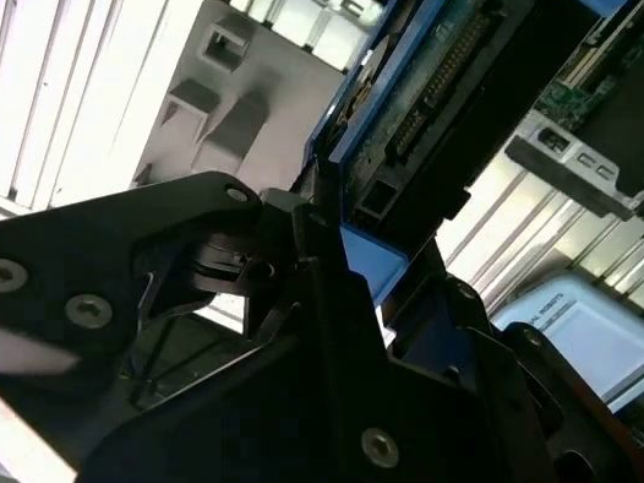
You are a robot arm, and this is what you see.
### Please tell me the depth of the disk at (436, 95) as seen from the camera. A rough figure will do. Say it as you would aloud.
five inches

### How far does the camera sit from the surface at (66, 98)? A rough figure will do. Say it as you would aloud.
eighteen inches

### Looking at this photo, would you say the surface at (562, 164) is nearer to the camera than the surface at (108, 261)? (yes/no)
no

